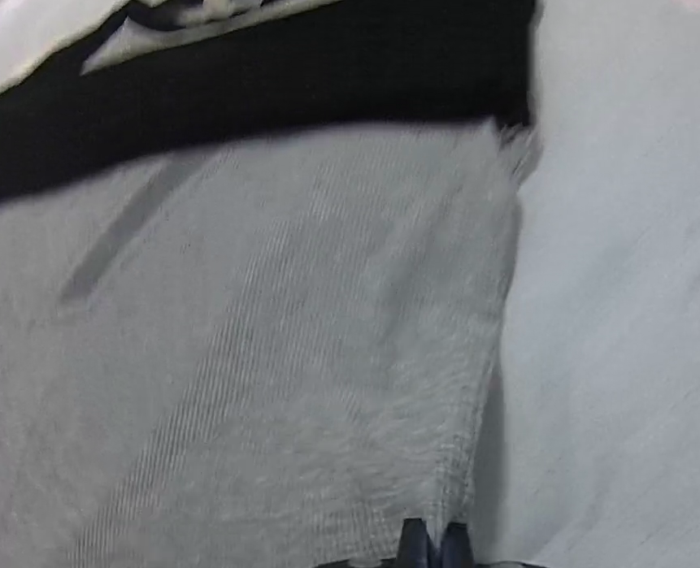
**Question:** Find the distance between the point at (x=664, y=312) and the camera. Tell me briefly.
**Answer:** The point at (x=664, y=312) sits about 7.9 in away.

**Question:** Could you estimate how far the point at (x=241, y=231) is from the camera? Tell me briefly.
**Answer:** Maybe 10.7 in.

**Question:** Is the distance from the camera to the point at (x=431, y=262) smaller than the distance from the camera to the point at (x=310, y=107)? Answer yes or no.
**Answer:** Yes

